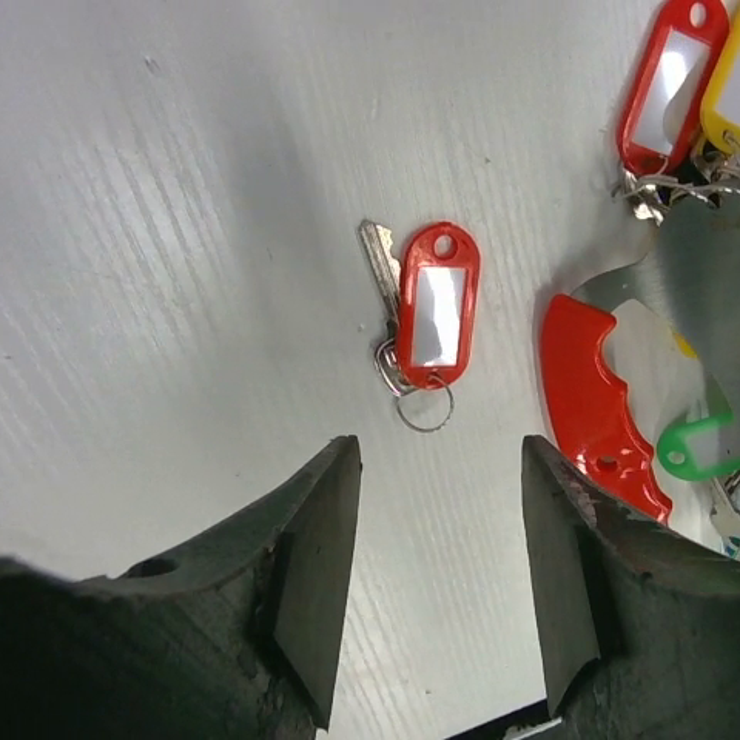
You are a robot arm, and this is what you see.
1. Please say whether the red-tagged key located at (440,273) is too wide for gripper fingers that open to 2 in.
no
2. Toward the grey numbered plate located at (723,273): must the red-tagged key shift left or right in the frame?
right
